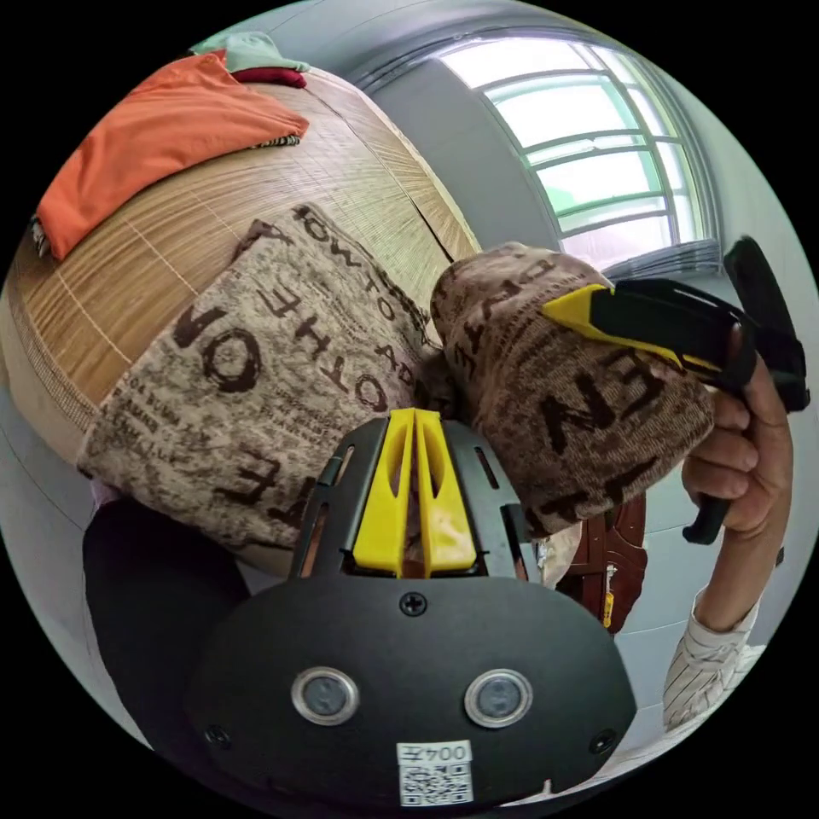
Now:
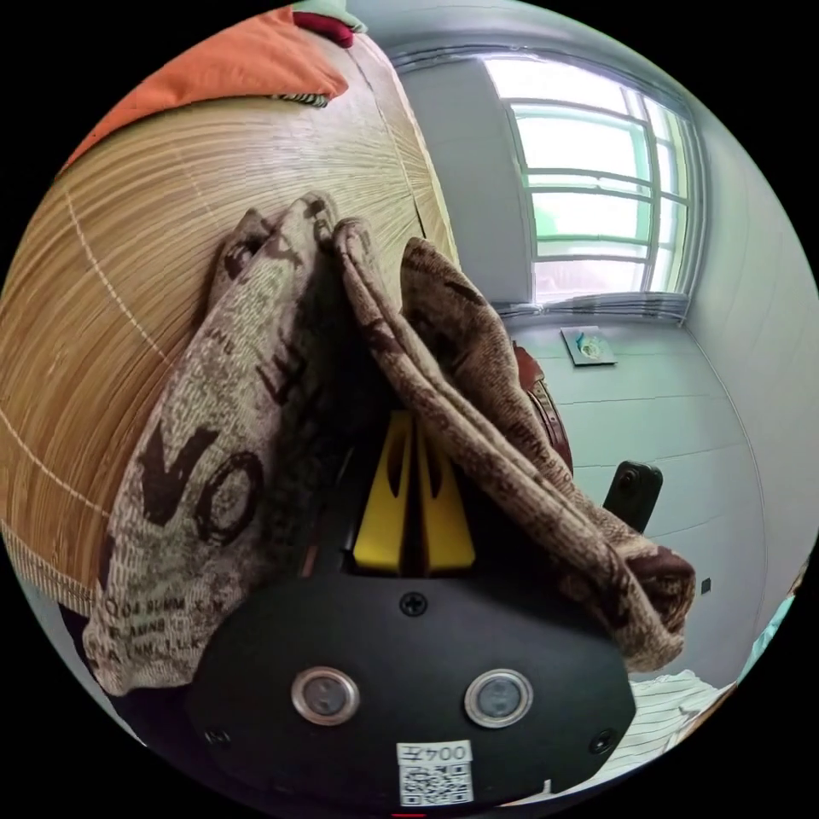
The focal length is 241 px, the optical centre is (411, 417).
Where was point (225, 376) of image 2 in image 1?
[234, 287]
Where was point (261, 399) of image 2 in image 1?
[260, 307]
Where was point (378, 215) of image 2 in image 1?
[371, 215]
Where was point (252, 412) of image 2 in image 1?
[252, 311]
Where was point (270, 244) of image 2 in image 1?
[265, 233]
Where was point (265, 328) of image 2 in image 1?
[264, 272]
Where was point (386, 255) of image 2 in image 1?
[386, 244]
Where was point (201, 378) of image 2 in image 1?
[221, 286]
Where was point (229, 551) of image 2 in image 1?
[220, 393]
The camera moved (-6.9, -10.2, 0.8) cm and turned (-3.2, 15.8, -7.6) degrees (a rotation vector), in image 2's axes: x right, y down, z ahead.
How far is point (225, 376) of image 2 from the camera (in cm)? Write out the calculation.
Match in image 1: (234, 287)
Lens distortion: too large to triangulate
Depth ~ 8.2 cm
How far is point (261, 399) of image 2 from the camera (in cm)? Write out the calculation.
Match in image 1: (260, 307)
Lens distortion: too large to triangulate
Depth ~ 10.6 cm
